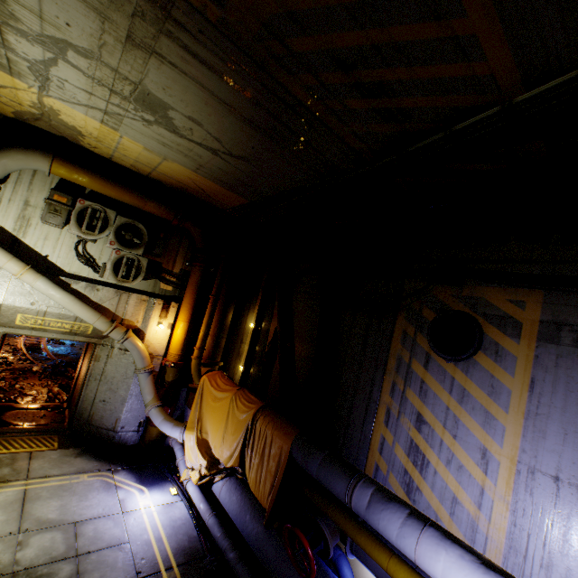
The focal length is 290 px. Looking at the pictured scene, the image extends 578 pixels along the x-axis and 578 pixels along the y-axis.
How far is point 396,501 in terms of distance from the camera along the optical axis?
375cm

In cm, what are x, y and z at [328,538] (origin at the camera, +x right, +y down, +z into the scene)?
(59, 375, 434)

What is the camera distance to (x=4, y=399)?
8.29 m

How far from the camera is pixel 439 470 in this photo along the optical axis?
439 centimetres

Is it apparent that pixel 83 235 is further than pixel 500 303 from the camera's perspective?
Yes

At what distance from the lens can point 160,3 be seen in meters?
2.94

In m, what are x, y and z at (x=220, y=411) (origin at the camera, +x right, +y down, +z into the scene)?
(-1.63, 2.92, 6.90)

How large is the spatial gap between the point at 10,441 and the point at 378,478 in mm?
8262

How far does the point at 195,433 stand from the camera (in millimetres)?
6953

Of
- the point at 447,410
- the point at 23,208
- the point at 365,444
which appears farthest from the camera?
the point at 23,208

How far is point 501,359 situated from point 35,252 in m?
9.55

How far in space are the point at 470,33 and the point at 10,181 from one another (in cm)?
870

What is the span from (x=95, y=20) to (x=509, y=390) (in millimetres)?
6974

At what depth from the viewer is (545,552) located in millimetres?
3377

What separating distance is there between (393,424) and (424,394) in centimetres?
80

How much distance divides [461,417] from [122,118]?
759cm

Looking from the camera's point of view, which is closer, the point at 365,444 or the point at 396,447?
the point at 396,447

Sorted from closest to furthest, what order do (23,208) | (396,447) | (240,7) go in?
1. (240,7)
2. (396,447)
3. (23,208)

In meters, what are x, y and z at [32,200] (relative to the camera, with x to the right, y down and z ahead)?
(-5.93, -2.05, 6.67)

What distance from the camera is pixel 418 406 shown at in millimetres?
4840

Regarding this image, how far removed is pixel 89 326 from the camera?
747cm

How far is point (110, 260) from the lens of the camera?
727 centimetres
